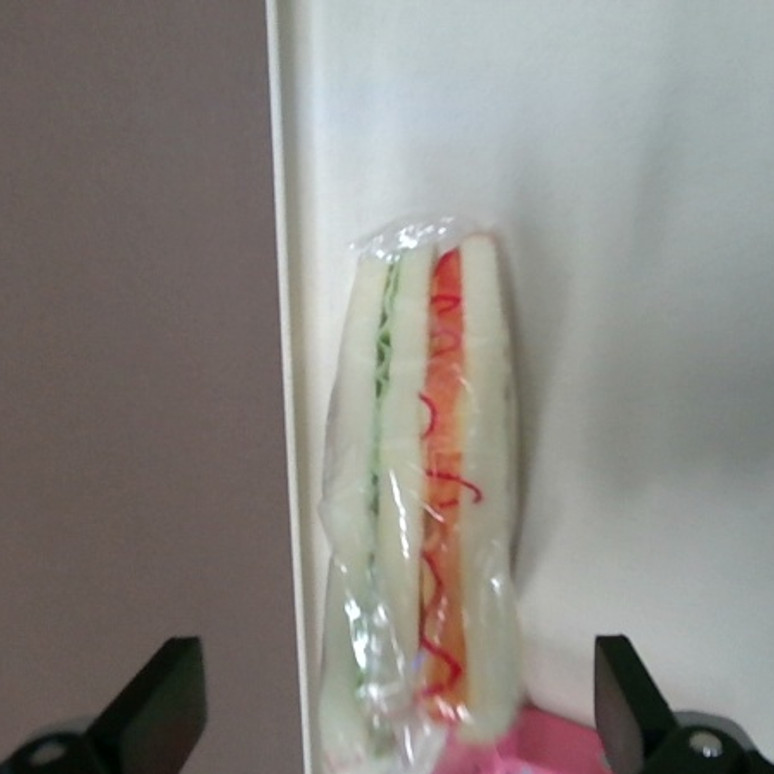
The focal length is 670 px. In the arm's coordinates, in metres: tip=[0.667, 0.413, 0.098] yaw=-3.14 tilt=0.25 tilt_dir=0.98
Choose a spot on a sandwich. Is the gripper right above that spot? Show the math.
Sandwich: at (421, 552)
Where the gripper would land: (425, 578)
Error right in the picture ≈ -0.002 m
Error up in the picture ≈ 0.006 m
Picture right, in the arm's axes = (cos(yaw), sin(yaw)) = (cos(-3.14), sin(-3.14)) = (-1.000, -0.002)
Picture up, in the arm's axes = (-sin(yaw), cos(yaw)) = (0.002, -1.000)
Move = error right × picture right + error up × picture up = -0.002 × (-1.000, -0.002) + 0.006 × (0.002, -1.000) = (0.002, -0.006) m
New position = tip + move = (0.667, 0.413) + (0.002, -0.006) = (0.669, 0.407) m
Length of the move = √(0.002² + (-0.006)²) = 0.006 m
Lined up (within 0.02 m)? 0.006 < 0.02, so yes
